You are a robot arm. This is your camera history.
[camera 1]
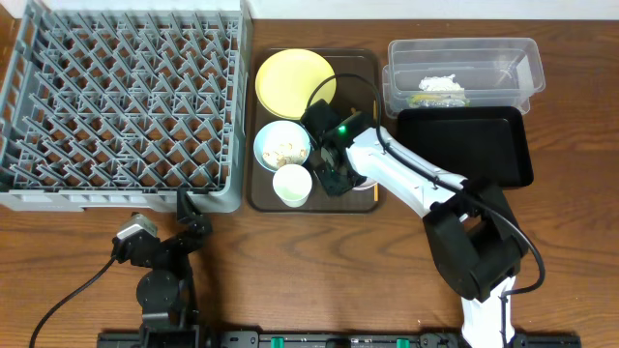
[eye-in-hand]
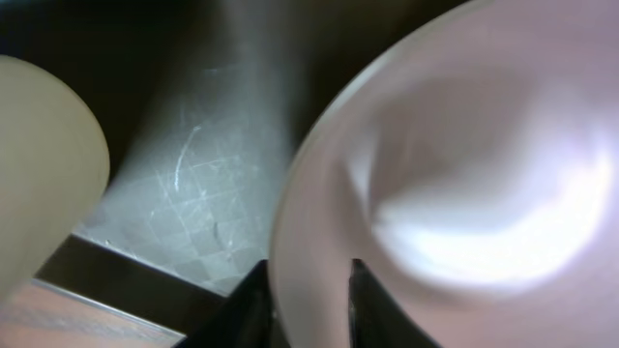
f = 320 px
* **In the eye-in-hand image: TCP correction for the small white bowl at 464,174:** Right by 5.2 cm / up by 2.8 cm.
